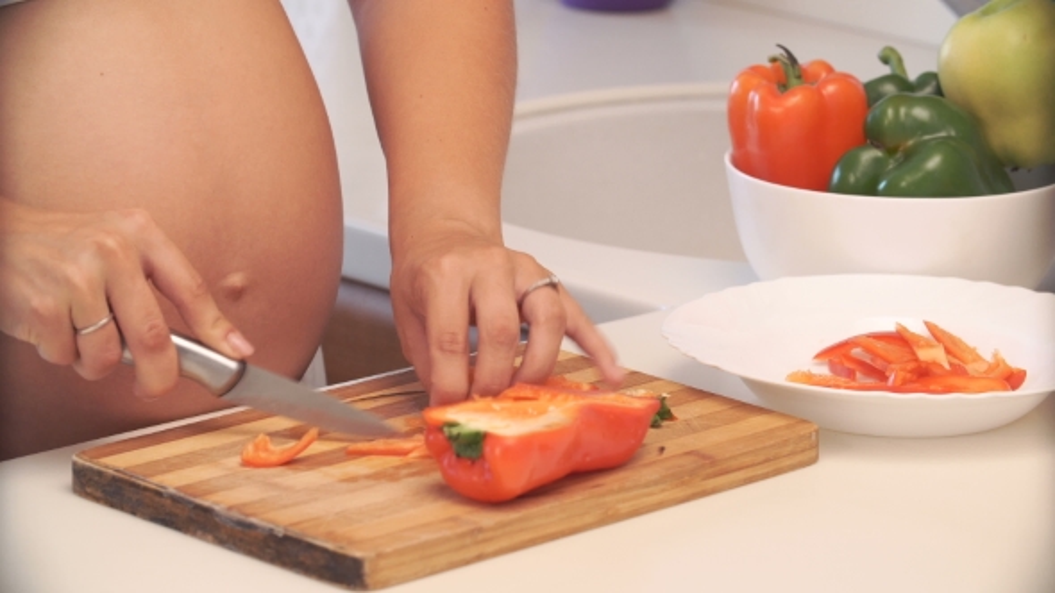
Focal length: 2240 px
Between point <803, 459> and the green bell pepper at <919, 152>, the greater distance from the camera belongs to the green bell pepper at <919, 152>.
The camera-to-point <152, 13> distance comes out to 1.076 m.
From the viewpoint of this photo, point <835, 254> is 1.188 m away.
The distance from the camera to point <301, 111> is 1.128 m.
